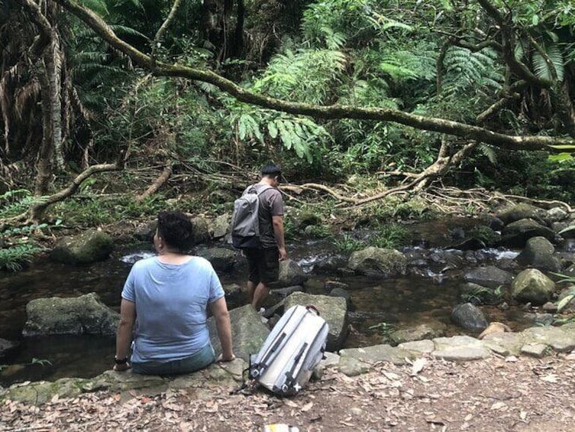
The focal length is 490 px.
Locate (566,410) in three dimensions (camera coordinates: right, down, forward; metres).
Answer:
(1.65, 1.15, 2.87)

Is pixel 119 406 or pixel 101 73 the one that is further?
pixel 101 73

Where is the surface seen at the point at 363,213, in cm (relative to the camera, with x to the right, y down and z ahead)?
(150, -5, 966)

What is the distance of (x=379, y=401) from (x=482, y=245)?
19.8 feet

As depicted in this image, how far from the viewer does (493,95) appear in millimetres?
12088

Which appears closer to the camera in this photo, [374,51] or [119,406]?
[119,406]

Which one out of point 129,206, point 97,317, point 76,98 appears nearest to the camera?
point 97,317

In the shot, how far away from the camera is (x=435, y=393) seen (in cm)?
309

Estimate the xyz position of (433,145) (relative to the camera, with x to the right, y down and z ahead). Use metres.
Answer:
(3.77, -1.82, 12.56)

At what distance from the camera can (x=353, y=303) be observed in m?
6.20

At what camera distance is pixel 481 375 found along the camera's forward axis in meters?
3.30

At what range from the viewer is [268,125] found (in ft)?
35.1

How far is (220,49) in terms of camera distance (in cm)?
1514

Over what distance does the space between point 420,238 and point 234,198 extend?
3.91 metres

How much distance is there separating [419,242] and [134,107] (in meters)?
6.63

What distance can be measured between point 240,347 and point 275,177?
171 cm

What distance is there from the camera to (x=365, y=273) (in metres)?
7.21

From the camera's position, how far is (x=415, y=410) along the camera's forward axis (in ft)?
9.56

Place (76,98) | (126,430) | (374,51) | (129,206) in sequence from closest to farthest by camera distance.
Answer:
1. (126,430)
2. (129,206)
3. (76,98)
4. (374,51)

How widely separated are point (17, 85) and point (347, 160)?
7.77 m

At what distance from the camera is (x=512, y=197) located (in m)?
10.9

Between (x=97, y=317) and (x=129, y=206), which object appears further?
(x=129, y=206)

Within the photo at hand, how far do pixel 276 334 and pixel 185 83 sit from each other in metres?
9.67
